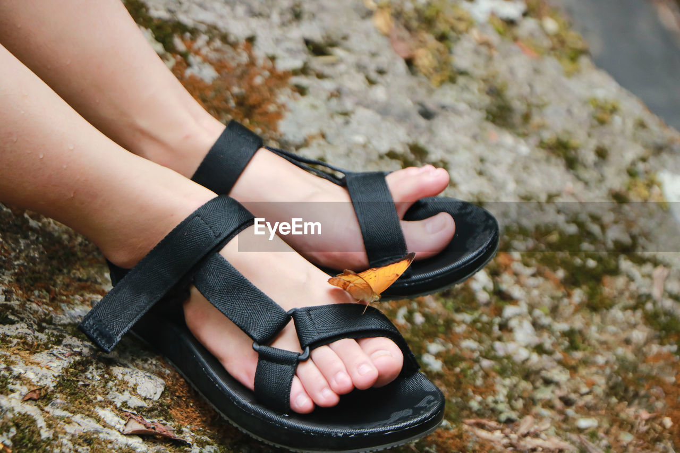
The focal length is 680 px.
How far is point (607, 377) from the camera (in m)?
0.539
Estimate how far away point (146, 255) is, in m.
0.423
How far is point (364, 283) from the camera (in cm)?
43.1
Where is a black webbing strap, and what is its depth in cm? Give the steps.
Position in the image: (164, 268)
Opposite edges: (89, 336), (236, 202)
Apparent size = √((236 − 89)² + (336 − 202)²) = 199 px
Actual size ≈ 12.3 cm
Distance from the camera = focal length × actual size ÷ apparent size = 680 × 12.3 ÷ 199 = 42.0 cm
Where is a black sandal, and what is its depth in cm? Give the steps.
Position in the image: (262, 324)
Opposite edges: (112, 266), (422, 435)
Apparent size = √((422 − 112)² + (435 − 266)²) = 353 px
Actual size ≈ 21.8 cm
Distance from the camera = focal length × actual size ÷ apparent size = 680 × 21.8 ÷ 353 = 42.0 cm
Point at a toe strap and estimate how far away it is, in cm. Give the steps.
Position in the image: (318, 336)
Opposite edges: (255, 375), (386, 317)
Apparent size = √((386 − 255)² + (375 − 317)²) = 143 px
Actual size ≈ 8.9 cm
Distance from the camera = focal length × actual size ÷ apparent size = 680 × 8.9 ÷ 143 = 42.3 cm
